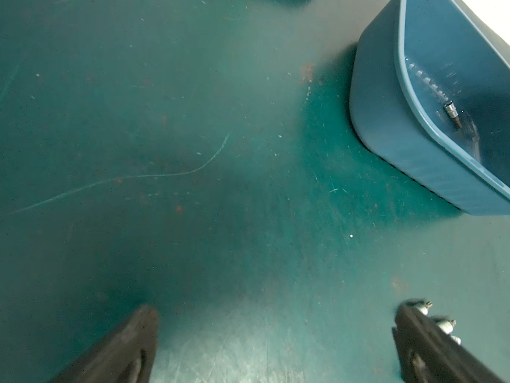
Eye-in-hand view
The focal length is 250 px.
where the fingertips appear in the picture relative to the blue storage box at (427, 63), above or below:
below
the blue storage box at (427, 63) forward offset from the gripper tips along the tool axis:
24.6 cm
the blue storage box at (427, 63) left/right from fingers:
right by 17.0 cm
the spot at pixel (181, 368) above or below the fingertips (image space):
below
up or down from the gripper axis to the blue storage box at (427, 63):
up
